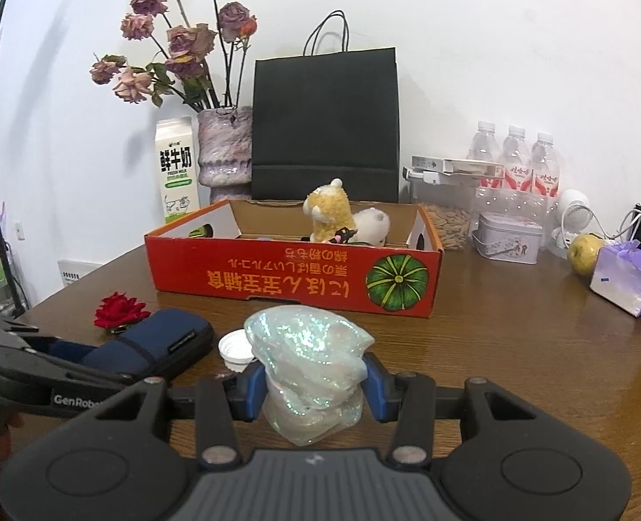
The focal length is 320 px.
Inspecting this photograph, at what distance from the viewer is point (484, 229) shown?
46.9 centimetres

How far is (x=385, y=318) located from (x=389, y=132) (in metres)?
0.298

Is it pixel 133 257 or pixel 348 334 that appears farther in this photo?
pixel 133 257

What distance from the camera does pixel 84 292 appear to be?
0.366m

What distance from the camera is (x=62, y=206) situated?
87.5cm

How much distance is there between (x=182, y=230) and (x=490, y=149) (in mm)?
531

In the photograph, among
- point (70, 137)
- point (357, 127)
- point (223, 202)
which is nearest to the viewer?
point (357, 127)

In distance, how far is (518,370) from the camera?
223mm

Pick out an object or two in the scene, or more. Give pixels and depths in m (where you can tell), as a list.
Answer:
- black paper bag (325,127): 0.496 m
- crumpled iridescent clear plastic bag (310,361)
- tin (508,240): 0.448 m

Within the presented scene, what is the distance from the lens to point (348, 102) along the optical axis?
1.538 feet

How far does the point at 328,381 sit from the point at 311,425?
21 millimetres

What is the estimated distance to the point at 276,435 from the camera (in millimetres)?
174

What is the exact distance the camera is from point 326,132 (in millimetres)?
498

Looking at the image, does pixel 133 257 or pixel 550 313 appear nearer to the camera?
pixel 550 313

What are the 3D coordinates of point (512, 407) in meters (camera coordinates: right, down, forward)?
(0.052, 0.038, 0.069)

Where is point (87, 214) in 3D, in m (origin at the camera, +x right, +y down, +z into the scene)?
(-0.757, -0.164, 0.850)

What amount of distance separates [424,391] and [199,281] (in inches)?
12.16

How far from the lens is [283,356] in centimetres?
11.7
